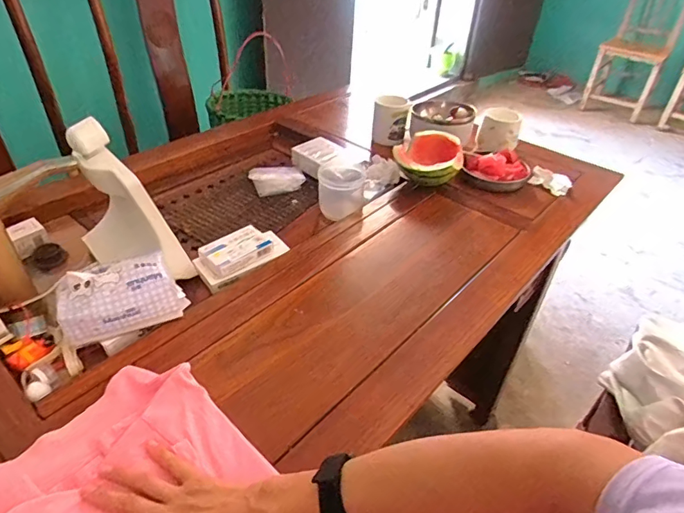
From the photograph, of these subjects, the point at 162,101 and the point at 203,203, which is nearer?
the point at 203,203

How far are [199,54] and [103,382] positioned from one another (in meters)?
1.44

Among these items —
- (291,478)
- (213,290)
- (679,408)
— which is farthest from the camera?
(679,408)

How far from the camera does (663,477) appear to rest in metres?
0.28

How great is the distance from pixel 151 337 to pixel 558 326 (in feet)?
5.00

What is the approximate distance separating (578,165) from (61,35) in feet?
4.64

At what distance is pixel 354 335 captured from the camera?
0.63m

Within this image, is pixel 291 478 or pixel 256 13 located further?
pixel 256 13

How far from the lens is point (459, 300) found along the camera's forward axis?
702mm

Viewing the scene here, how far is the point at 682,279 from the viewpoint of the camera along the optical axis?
220.5cm

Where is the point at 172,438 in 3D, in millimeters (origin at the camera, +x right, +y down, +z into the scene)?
(-177, 190, 492)

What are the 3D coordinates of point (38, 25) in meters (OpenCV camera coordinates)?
(-0.821, -0.626, 1.272)

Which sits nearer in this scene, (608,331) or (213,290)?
(213,290)

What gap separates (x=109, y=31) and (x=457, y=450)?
1.50 metres

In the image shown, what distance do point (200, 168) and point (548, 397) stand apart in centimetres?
125.9

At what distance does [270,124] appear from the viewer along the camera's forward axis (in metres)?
1.23

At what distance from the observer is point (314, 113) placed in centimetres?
124.5

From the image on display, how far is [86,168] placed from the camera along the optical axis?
2.058ft

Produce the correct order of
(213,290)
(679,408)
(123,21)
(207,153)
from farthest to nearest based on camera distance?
(123,21)
(207,153)
(679,408)
(213,290)

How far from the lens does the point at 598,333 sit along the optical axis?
174.7 cm

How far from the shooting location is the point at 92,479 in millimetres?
453

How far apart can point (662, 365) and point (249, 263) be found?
2.689 ft

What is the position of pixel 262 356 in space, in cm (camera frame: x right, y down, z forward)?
(-10.2, 12.9, 60.6)
